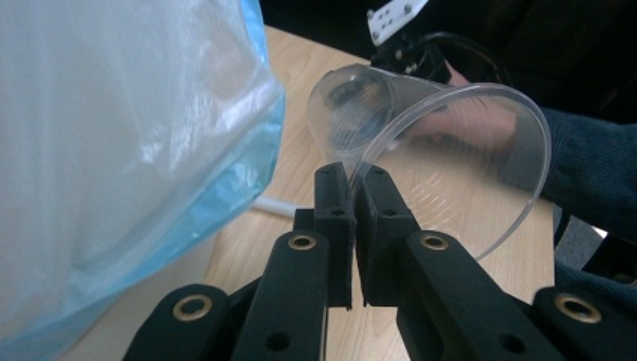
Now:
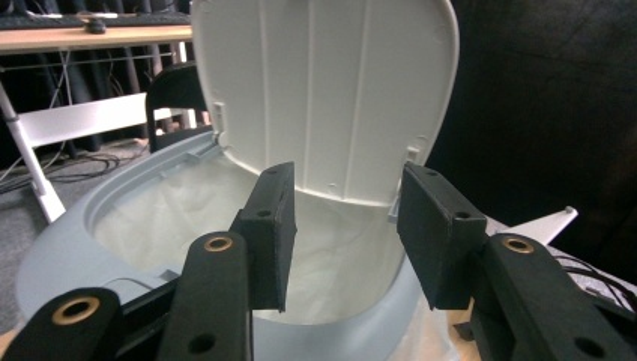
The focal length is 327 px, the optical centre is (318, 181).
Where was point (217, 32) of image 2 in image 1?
out of view
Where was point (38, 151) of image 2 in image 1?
out of view
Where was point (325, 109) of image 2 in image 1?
out of view
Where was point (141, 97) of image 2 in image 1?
out of view
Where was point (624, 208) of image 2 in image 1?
[500, 42]
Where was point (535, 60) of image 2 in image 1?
out of view
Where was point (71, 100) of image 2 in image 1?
out of view
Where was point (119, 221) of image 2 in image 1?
out of view
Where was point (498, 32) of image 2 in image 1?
out of view
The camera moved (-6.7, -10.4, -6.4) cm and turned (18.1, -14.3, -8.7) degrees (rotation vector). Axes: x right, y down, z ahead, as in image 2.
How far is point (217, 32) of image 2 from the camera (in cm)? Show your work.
Same point in image 1: out of view, so can't triangulate
Estimated depth ≈ 21.1 cm
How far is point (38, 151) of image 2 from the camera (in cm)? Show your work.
Same point in image 1: out of view, so can't triangulate
Estimated depth ≈ 160.6 cm
